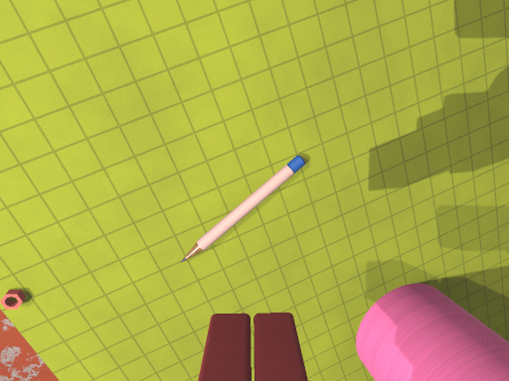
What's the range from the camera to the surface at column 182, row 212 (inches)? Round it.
8in.

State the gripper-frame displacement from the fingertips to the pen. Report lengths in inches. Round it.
0in to the left, 0in up, 5in forward.

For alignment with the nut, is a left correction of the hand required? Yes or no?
Yes.

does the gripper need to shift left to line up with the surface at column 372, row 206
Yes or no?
No.

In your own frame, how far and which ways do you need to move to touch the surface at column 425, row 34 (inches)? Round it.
4in to the right, 5in up, 6in forward.

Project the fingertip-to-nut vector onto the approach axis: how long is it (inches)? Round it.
4in.

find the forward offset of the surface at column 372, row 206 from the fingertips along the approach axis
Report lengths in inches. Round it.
6in.

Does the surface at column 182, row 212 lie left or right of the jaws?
Left.

